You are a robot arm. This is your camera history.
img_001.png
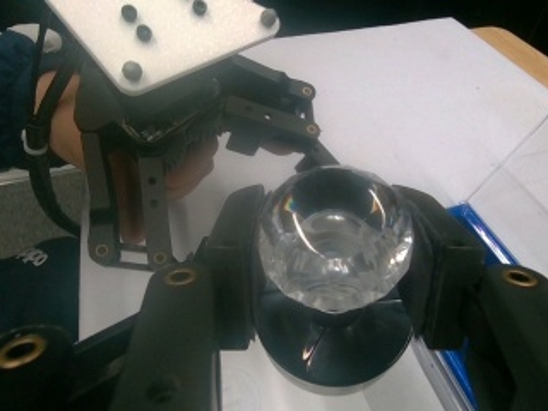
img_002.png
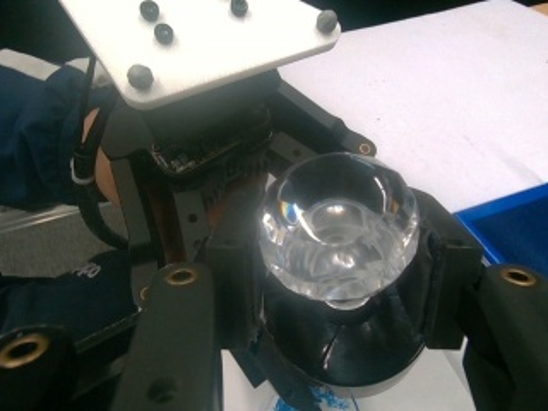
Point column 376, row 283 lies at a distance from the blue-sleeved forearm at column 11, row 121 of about 9.3 inches.
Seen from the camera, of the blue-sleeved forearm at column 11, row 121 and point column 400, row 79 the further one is point column 400, row 79.
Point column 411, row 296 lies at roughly 3.3 inches from the camera.
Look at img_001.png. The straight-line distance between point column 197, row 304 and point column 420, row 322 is 2.0 inches.
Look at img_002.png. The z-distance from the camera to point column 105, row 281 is 10.9 inches.
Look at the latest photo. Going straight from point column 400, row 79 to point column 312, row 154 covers 10.2 inches.
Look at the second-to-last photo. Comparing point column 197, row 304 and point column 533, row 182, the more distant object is point column 533, row 182.
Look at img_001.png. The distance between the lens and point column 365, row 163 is 12.7 inches.
